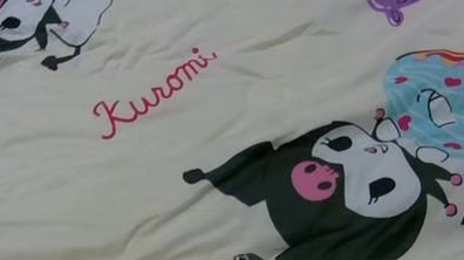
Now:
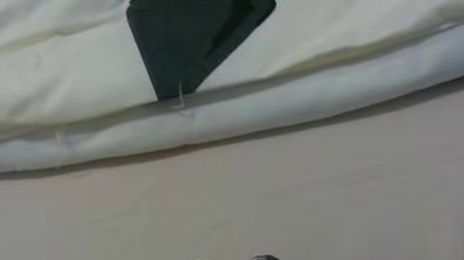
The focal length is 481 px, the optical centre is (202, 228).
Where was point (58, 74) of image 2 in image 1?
out of view
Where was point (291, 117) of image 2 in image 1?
out of view
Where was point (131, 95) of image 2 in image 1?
out of view
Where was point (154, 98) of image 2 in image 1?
out of view
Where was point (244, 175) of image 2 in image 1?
out of view
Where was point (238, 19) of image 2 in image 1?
out of view
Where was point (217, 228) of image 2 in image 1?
out of view
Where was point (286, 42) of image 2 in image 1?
out of view
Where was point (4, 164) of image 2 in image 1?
out of view
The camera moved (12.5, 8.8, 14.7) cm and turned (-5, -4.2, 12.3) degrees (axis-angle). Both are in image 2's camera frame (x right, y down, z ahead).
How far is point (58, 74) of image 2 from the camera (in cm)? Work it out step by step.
Same point in image 1: out of view, so can't triangulate
Estimated depth: about 22.9 cm
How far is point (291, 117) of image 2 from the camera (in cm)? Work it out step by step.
Same point in image 1: out of view, so can't triangulate
Estimated depth: about 22.1 cm
